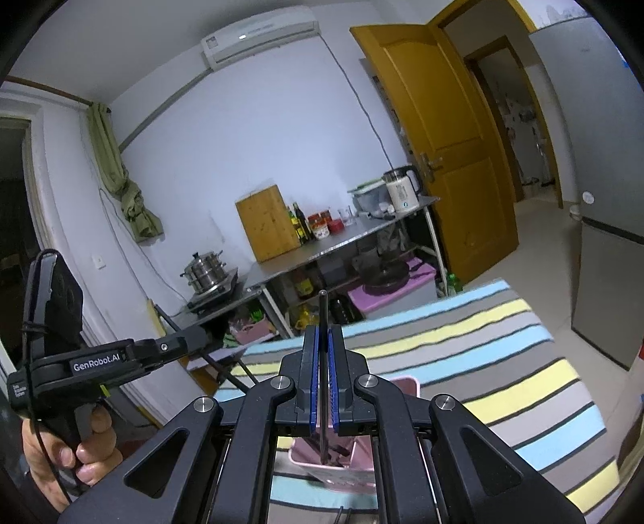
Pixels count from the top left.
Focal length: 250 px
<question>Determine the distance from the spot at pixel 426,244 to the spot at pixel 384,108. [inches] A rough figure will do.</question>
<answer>Approx. 41 inches.</answer>
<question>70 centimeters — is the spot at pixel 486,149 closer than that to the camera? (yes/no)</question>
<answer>No.</answer>
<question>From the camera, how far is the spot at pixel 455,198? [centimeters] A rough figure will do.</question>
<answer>Approx. 139 centimeters.</answer>
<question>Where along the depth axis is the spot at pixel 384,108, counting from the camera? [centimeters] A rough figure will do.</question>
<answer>Approx. 149 centimeters.</answer>
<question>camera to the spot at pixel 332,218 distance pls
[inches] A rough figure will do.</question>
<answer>Approx. 65 inches.</answer>
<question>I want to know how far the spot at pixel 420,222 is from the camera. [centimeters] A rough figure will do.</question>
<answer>Approx. 152 centimeters.</answer>
